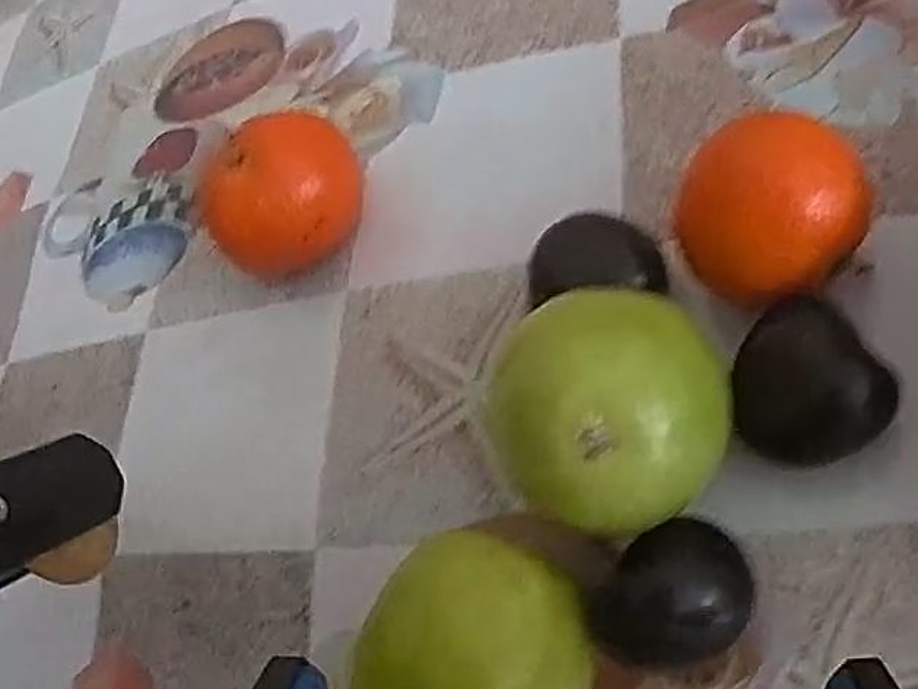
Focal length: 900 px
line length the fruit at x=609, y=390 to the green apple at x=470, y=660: 4.5 cm
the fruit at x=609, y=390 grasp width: 3.5 cm
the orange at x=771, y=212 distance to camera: 14.1 cm
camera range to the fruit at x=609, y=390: 12.3 cm
